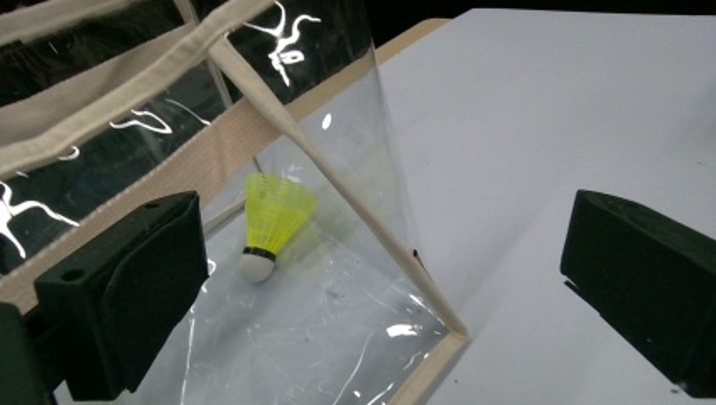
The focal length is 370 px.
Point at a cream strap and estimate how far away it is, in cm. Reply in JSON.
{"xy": [227, 58], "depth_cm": 15.9}
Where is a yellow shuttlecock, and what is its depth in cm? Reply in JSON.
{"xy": [282, 205], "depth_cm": 29.8}
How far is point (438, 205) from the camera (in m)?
0.309
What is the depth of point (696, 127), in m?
0.308
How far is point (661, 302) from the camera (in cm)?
6.8
